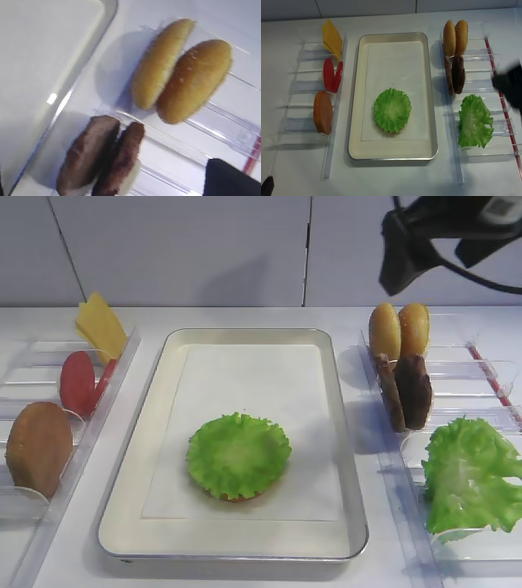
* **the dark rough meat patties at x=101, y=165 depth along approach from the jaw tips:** 134 mm
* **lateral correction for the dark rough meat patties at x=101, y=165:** left by 3 mm
